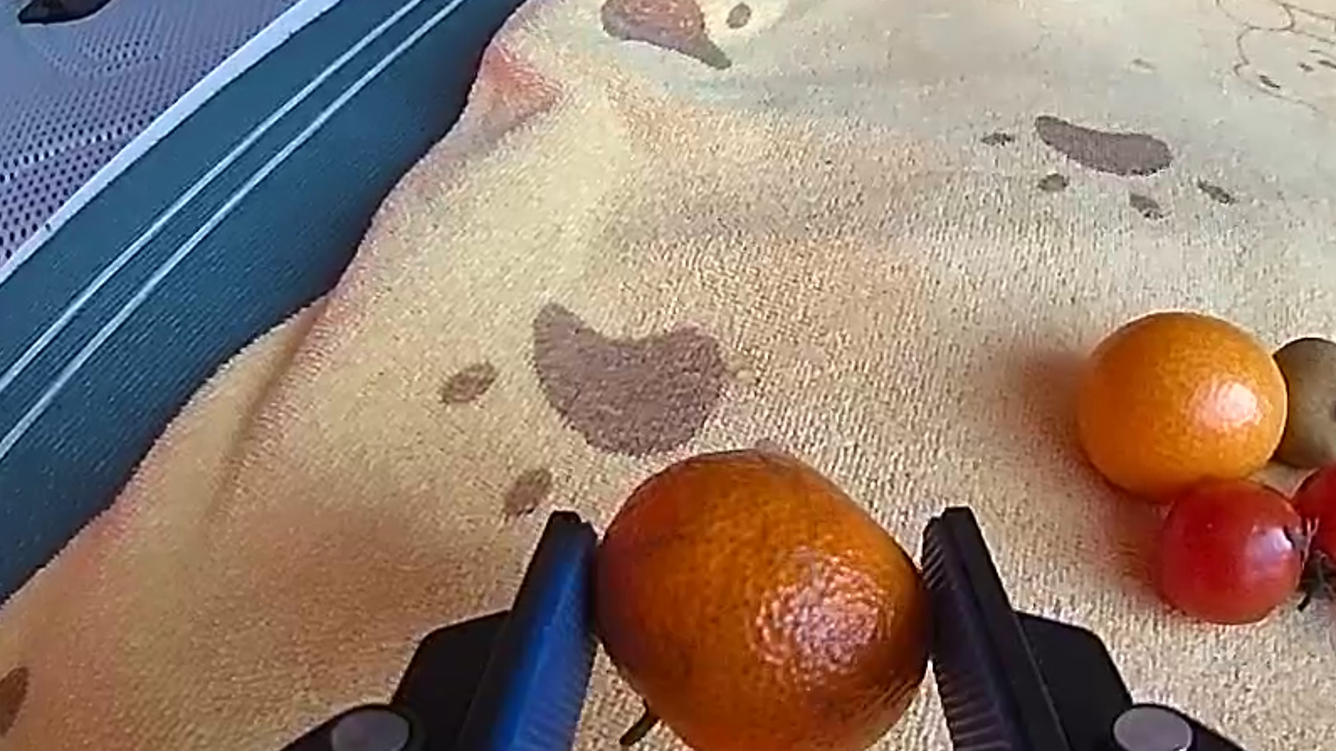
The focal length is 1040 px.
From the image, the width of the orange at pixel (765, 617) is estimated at 3.9 cm.
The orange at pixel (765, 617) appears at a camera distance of 10.1 cm.
